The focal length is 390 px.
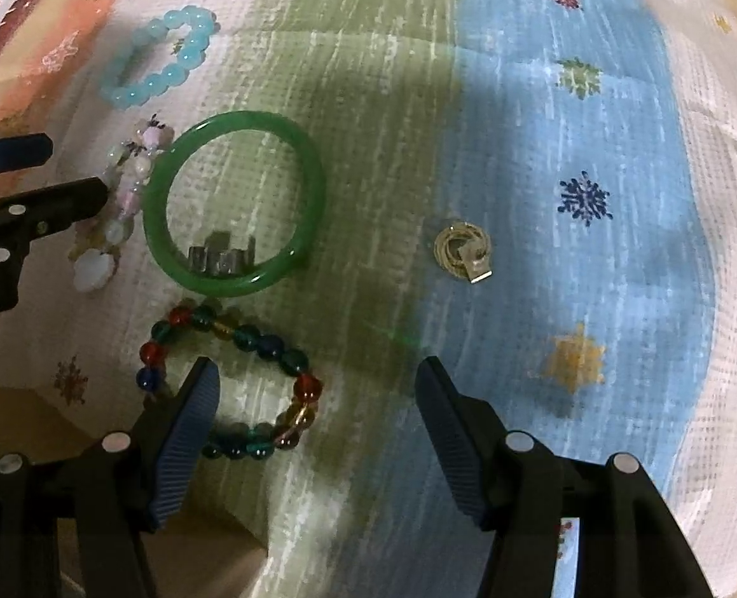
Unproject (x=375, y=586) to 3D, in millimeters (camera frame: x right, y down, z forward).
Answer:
(6, 103, 112)

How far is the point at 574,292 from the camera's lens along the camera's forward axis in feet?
0.40

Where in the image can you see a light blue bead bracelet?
(161,56)

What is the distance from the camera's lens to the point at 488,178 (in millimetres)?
133

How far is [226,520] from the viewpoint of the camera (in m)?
0.12

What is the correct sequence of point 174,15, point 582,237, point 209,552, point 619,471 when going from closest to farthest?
point 619,471 < point 209,552 < point 582,237 < point 174,15

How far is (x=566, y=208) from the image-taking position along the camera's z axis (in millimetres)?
128

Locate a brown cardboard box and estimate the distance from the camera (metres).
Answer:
(21,431), 0.098 metres

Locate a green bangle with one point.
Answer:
[234,203]

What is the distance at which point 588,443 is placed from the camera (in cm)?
11.0

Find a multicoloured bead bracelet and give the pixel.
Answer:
(250, 374)

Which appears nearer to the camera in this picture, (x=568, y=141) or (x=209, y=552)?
(x=209, y=552)

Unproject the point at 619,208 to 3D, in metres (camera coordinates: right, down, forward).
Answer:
(0.098, -0.032, 0.125)

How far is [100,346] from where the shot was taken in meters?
0.14

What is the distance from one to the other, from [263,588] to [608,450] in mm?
135

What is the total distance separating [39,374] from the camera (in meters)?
0.13

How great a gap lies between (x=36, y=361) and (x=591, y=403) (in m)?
0.23

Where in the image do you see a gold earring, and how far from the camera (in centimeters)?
(463, 250), 12.9 centimeters

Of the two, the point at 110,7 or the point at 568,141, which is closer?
the point at 568,141

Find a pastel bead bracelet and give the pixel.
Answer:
(123,196)

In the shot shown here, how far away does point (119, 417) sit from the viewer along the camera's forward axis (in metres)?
0.13

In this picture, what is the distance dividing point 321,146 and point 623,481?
0.14 m

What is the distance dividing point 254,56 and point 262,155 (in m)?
0.06
